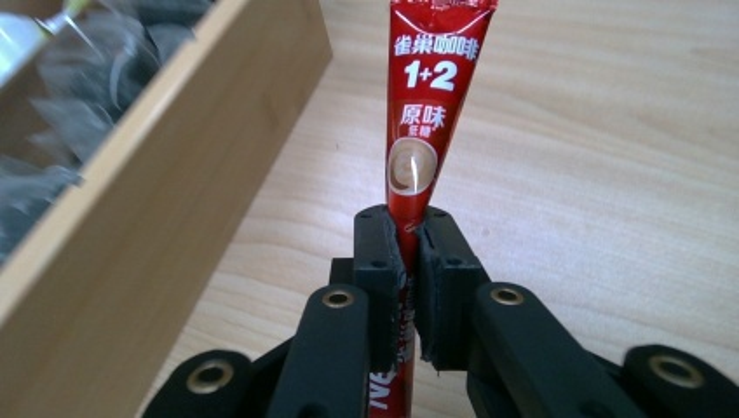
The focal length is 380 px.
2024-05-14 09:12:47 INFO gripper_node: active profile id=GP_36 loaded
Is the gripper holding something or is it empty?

Holding something

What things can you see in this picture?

A red packet held by a black gripper, a wooden box with dark see-through packets in it, and a light wood-grain surface.

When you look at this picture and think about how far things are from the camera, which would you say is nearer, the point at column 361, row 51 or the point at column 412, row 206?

point at column 412, row 206

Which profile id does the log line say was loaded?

The log line says the profile id loaded was GP_36.

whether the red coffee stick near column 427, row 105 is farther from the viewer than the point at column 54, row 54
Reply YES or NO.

NO

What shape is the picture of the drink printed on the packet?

Round

